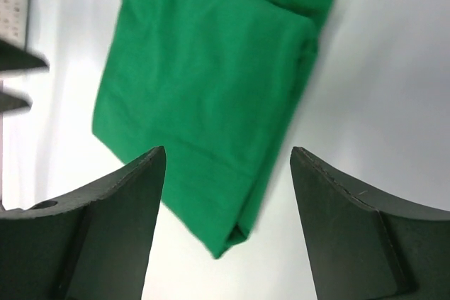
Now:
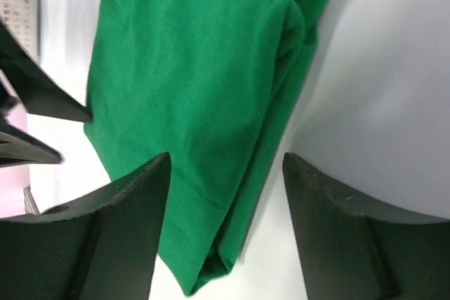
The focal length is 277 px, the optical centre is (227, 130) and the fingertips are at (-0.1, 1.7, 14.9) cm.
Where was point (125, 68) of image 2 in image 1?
[146, 71]
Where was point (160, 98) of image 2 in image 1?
[189, 94]
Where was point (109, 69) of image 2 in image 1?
[127, 73]
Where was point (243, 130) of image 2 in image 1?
[269, 116]
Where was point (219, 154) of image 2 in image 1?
[248, 135]
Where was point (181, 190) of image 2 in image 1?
[212, 168]
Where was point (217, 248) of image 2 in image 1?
[240, 216]
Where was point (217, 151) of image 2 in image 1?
[246, 134]
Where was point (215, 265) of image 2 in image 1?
[235, 233]
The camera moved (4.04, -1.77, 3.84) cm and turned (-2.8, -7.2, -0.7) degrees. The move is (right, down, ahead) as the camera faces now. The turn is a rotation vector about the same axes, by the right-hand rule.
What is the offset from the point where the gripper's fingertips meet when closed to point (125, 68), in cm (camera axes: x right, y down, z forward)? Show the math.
In image 1: (146, 71)
Lens distortion: small
Corrected for the turn = (146, 71) rotated by (2.8, 7.2, 0.7) degrees = (183, 58)
Disparity in x = 183 − 125 = 58 px
Pixels from centre = 183 − 227 = -44 px
Depth = (focal length × move right − pixels from centre × move ahead) ÷ disparity = (277 × 4.04 − (-44) × 3.84) ÷ 58 = (1119.08 − (-168.96)) ÷ 58 = 1288.04 ÷ 58 = 22.2 cm
Right of the camera = (x − centre x) × depth ÷ focal length = (125 − 227) × 22.2 ÷ 277 = -8.2 cm
Down from the camera = (y − centre y) × depth ÷ focal length = (68 − 130) × 22.2 ÷ 277 = -5.0 cm
Offset = (right, down, depth) − fingertips = (-8.2, -5.0, 22.2) − (-0.1, 1.7, 14.9) = (-8.1, -6.7, 7.3) cm
Between the fingers? no
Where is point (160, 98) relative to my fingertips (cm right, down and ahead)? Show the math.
In image 1: (189, 94)
Lens distortion: small
Corrected for the turn = (189, 94) rotated by (2.8, 7.2, 0.7) degrees = (224, 80)
Disparity in x = 224 − 160 = 64 px
Pixels from centre = 224 − 227 = -3 px
Depth = (focal length × move right − pixels from centre × move ahead) ÷ disparity = (277 × 4.04 − (-3) × 3.84) ÷ 64 = (1119.08 − (-11.52)) ÷ 64 = 1130.6 ÷ 64 = 17.7 cm
Right of the camera = (x − centre x) × depth ÷ focal length = (160 − 227) × 17.7 ÷ 277 = -4.3 cm
Down from the camera = (y − centre y) × depth ÷ focal length = (98 − 130) × 17.7 ÷ 277 = -2.0 cm
Offset = (right, down, depth) − fingertips = (-4.3, -2.0, 17.7) − (-0.1, 1.7, 14.9) = (-4.2, -3.7, 2.8) cm
Between the fingers? no
